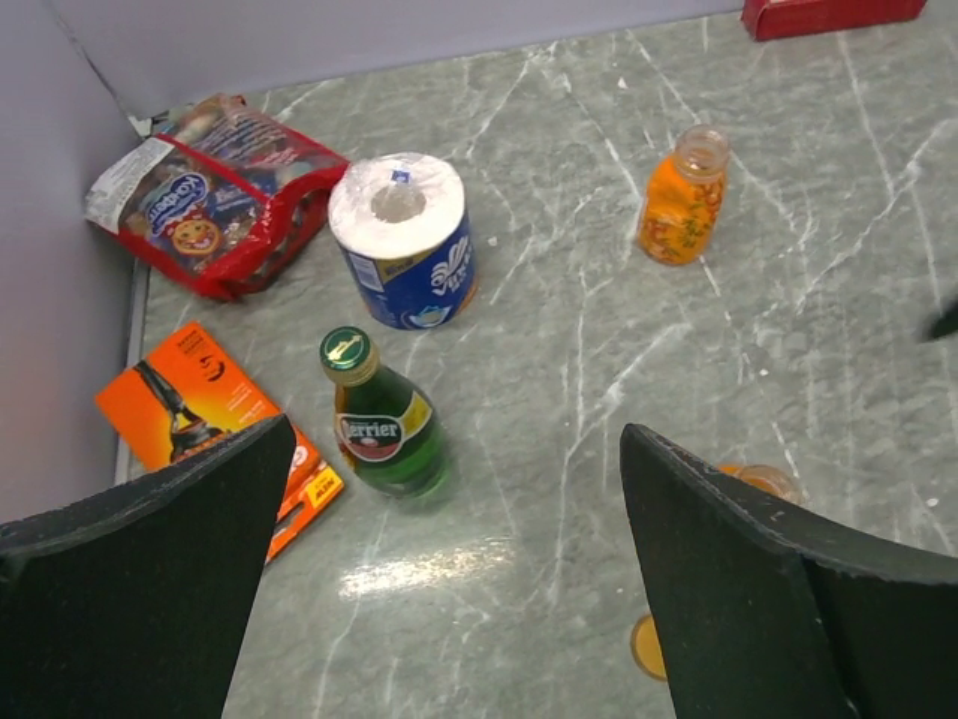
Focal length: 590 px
- Taking the camera as the origin, where is the toilet-paper roll? Express it as x, y, z in inches along x right, y down, z forward.
= [-2.2, -3.5, 16.6]
